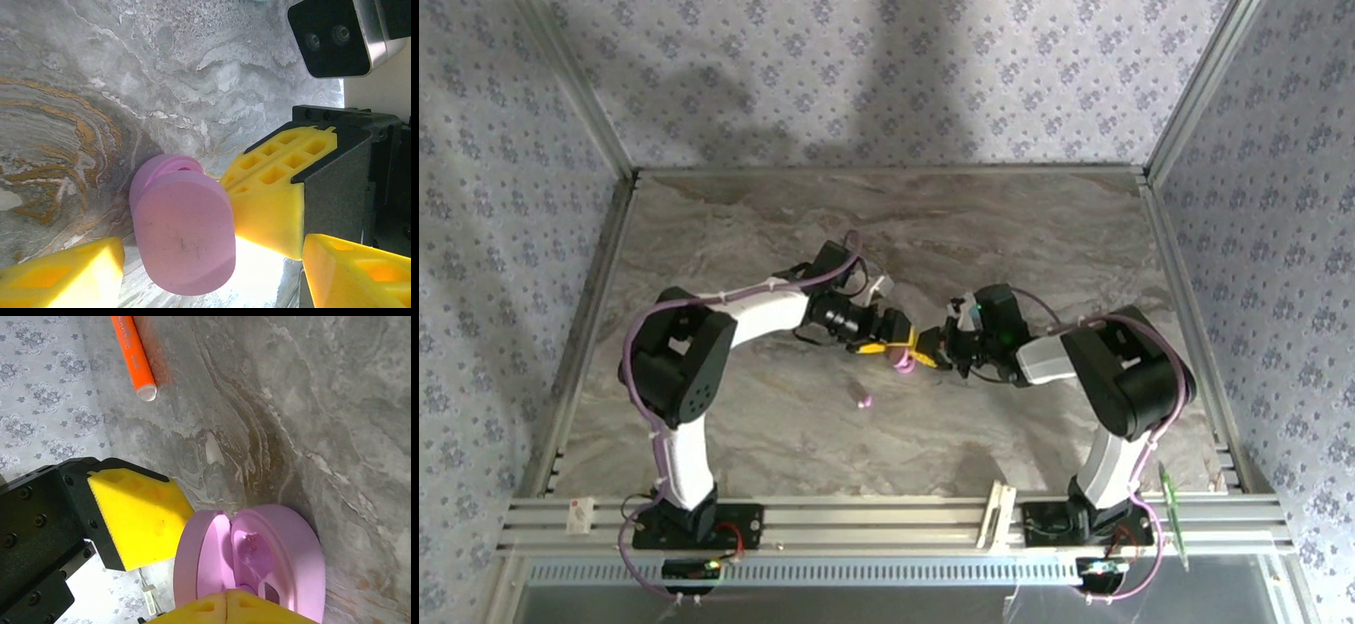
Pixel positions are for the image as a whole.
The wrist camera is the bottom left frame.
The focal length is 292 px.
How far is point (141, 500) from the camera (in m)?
0.132
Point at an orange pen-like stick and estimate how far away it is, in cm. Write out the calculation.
Location: (133, 357)
Endpoints: (125, 360), (145, 354)
Apparent size = sqrt((145 - 125)**2 + (360 - 354)**2) = 21 px
Actual size ~ 1.6 cm
Distance from the camera = focal length * actual size / apparent size = 292 * 1.6 / 21 = 22.2 cm
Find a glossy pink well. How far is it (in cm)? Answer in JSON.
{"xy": [248, 548], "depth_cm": 10.5}
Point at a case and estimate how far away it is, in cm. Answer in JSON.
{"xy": [297, 563], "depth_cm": 8.7}
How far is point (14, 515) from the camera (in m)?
0.128
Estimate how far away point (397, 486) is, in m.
0.067
